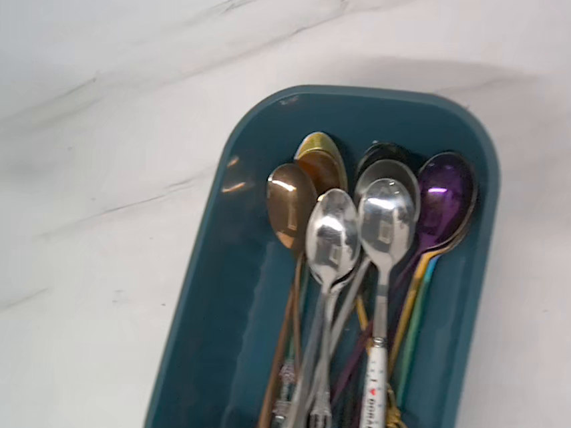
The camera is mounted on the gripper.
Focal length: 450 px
Question: Is the silver spoon at pixel (385, 222) less than 40 cm away from where the picture was taken?
Answer: yes

Question: Camera-to-pixel (296, 298) range?
Answer: about 30.0 cm

Question: how much behind pixel (448, 27) is pixel (117, 182)
Answer: about 9.0 cm

Question: Check whether the distance from the camera to pixel (479, 161) exceeds 35 cm.
Answer: no

Question: Camera distance of pixel (302, 117)?
Answer: about 29.2 cm

Question: Check whether the distance from the camera to pixel (529, 153) is below 50 cm.
Answer: yes

Question: I need to know if pixel (208, 328) is closer than 10 cm to the camera.
Answer: no

Question: In the actual world, the silver spoon at pixel (385, 222) is how far from pixel (117, 182)?
Answer: about 25.1 cm

